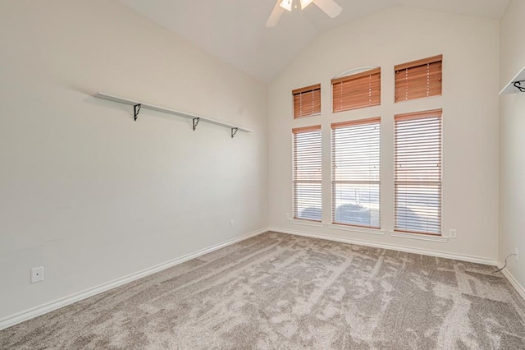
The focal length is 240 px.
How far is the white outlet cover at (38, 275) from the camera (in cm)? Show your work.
Opposite edges: (37, 267), (37, 282)
True span ≈ 13.6 cm
Apparent span = 282 - 267 = 15 px
Depth = focal length × true span / apparent span = 240 × 13.6 / 15 = 217.6 cm
